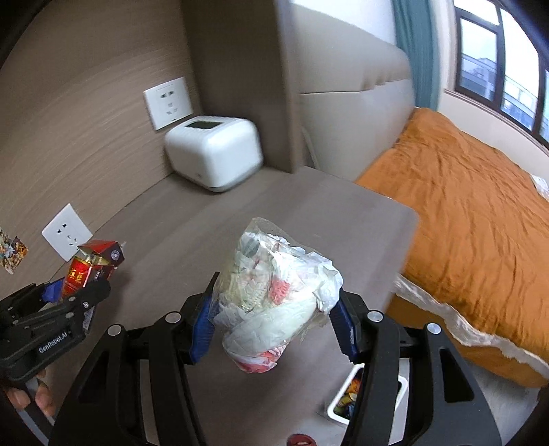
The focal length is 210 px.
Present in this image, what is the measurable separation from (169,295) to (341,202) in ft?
0.817

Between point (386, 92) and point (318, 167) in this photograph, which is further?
point (386, 92)

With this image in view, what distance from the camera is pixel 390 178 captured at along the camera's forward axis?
2.329 feet

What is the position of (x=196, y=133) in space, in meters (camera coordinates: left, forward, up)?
(0.117, 0.284, 0.138)

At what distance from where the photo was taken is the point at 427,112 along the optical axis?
1.124 metres

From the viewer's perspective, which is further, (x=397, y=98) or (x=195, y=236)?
(x=397, y=98)

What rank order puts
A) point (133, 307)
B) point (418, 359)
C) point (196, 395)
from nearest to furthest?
point (418, 359), point (196, 395), point (133, 307)

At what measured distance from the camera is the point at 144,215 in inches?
12.27

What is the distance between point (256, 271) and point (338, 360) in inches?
5.04

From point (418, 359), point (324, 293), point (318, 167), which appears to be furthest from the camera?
point (318, 167)

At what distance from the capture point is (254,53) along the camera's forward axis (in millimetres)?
219

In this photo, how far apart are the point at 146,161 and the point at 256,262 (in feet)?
1.213

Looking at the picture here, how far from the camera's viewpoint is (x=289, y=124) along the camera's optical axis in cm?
27.6

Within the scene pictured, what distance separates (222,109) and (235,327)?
0.373 meters

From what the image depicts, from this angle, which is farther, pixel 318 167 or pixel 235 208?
pixel 318 167

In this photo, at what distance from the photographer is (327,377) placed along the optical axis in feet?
0.453

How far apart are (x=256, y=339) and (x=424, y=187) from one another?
2.835 ft

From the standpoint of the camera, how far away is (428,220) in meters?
0.563

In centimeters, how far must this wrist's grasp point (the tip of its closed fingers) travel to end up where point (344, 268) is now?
11.0

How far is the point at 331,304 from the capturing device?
0.292ft

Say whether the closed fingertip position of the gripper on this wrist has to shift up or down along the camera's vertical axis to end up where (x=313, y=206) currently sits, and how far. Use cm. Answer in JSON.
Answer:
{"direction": "up", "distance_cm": 6.1}

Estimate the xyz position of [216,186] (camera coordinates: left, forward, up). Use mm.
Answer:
(85, 305, 59)

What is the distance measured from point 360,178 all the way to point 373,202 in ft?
1.224

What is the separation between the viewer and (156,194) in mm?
350

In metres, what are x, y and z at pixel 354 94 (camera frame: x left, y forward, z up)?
(-0.229, 0.478, 0.369)

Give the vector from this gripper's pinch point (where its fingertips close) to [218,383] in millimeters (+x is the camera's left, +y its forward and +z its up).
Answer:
(49, 12, -101)

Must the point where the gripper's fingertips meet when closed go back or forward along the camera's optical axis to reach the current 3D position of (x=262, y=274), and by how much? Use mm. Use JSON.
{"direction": "back", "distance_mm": 41}
